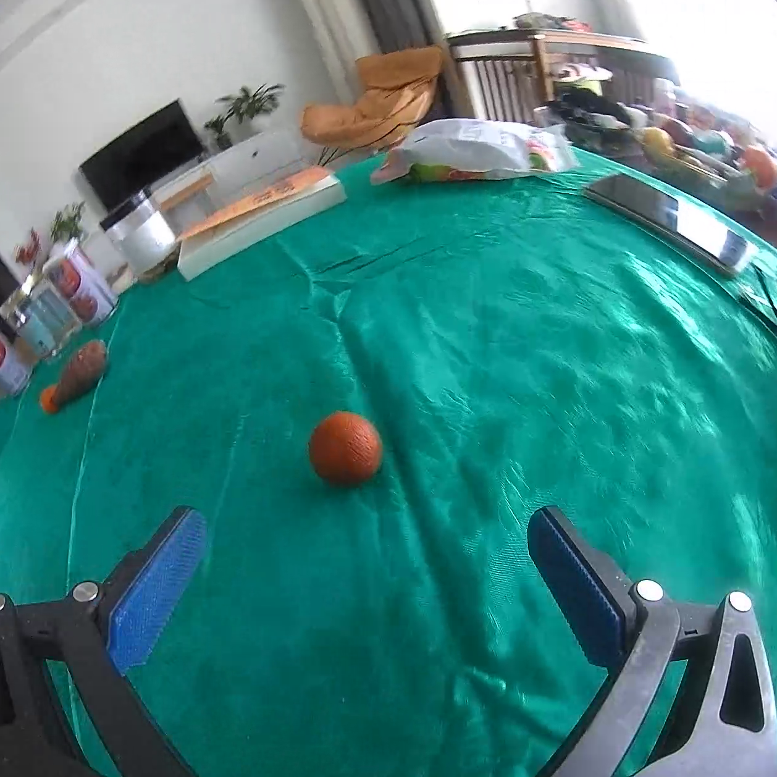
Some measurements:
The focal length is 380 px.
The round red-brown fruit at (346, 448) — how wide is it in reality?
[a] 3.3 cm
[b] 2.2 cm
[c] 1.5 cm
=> a
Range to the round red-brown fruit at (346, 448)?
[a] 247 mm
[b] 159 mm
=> b
